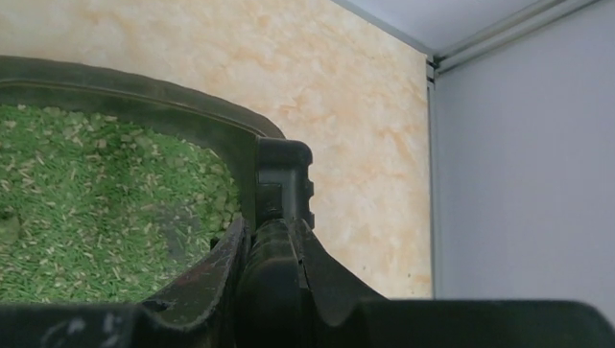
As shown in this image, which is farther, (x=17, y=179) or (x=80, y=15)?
(x=80, y=15)

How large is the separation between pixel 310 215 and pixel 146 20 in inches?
11.18

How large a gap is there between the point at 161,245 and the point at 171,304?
10.51 inches

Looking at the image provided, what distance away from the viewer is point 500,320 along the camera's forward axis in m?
0.035

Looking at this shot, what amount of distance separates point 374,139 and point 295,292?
1.490ft

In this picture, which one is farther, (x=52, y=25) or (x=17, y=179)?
(x=52, y=25)

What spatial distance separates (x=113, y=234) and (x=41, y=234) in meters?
0.047

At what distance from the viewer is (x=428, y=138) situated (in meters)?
0.601

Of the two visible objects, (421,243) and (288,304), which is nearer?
(288,304)

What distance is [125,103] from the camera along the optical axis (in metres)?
0.307

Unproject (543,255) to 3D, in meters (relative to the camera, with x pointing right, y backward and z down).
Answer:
(0.284, -0.515, 0.098)

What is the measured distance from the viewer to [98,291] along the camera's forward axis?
0.941ft

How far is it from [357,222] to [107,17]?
328 millimetres

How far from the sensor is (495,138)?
600 millimetres

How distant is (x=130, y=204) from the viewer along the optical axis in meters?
0.314

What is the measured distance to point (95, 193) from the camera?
300 mm

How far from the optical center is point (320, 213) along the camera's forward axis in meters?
0.450

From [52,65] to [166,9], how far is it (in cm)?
20.3

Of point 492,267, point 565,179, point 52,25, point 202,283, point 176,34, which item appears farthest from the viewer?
point 492,267

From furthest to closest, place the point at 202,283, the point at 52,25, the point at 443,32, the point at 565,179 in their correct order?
the point at 443,32 > the point at 565,179 > the point at 52,25 > the point at 202,283

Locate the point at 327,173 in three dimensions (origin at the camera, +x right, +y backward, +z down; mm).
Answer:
(22, -468, -1)

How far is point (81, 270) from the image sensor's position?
0.929 feet

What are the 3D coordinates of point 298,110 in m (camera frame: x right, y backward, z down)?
(-0.010, -0.462, -0.071)
